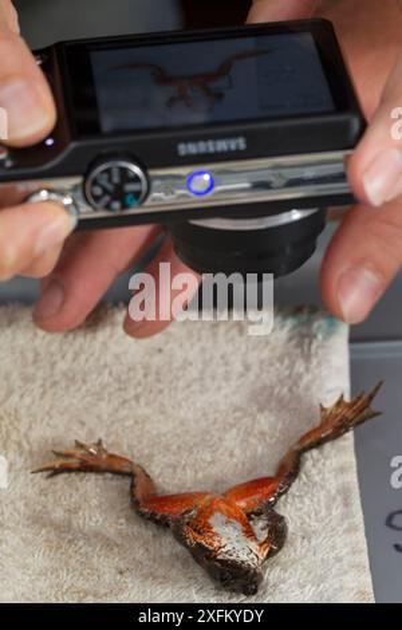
the camera control dial @ (115, 185) width - 1.7cm
the dead frog @ (229, 512) len - 10.4cm
the camera control dial @ (115, 185) → the camera lcd screen @ (211, 83) length - 4.1cm
